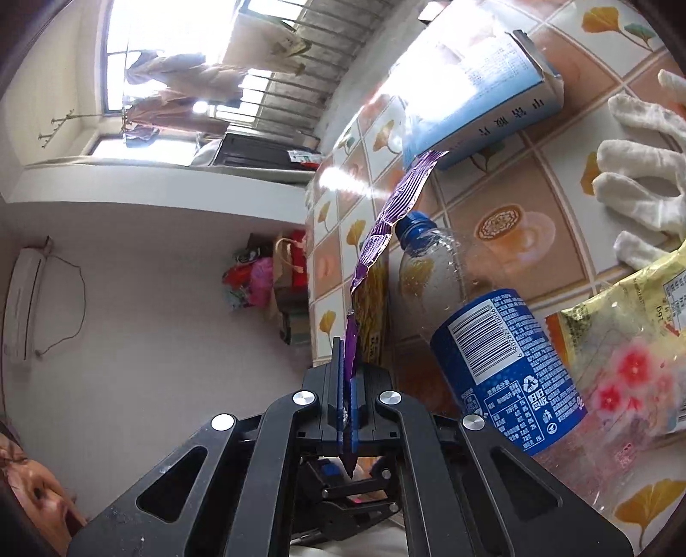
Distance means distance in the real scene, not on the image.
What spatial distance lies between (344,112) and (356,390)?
197.4 centimetres

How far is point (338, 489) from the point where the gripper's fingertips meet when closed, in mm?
129

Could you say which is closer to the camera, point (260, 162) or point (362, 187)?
point (362, 187)

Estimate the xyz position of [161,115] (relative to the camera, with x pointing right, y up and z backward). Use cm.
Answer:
(-139.2, 121.7, -123.5)

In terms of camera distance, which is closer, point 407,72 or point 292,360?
point 407,72

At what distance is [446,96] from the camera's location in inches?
6.42

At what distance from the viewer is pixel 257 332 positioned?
159.4cm

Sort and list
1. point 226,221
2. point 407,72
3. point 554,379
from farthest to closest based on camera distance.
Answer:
point 226,221 > point 407,72 > point 554,379

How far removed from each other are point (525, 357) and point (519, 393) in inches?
0.70

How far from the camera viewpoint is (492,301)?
0.395 feet

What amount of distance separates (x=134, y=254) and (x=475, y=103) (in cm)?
195.3

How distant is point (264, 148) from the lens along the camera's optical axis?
1584 mm

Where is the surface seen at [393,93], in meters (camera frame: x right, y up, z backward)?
(0.056, 0.252, -0.281)

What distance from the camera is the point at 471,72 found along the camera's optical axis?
13.6cm

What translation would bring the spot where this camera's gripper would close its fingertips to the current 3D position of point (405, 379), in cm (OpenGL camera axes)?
(4.9, -5.4, -10.1)

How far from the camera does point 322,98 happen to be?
1913 millimetres

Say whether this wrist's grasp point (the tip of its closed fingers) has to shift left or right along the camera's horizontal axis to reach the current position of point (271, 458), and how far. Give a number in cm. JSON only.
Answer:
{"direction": "left", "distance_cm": 2.1}

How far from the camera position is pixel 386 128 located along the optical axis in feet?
0.97

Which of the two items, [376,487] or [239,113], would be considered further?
[239,113]

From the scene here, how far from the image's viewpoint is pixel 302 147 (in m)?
1.73

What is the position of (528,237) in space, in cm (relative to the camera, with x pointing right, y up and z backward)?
(11.3, 2.9, -13.9)

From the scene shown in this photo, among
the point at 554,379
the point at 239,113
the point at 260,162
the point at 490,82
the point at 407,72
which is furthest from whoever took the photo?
the point at 239,113

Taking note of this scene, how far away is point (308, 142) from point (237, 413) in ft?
6.84

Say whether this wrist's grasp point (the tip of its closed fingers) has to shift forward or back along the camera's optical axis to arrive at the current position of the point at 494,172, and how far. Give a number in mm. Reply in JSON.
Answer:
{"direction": "forward", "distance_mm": 32}

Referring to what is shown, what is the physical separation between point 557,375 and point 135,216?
5.478ft

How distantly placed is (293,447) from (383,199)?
277mm

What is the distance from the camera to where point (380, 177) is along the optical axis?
30.4cm
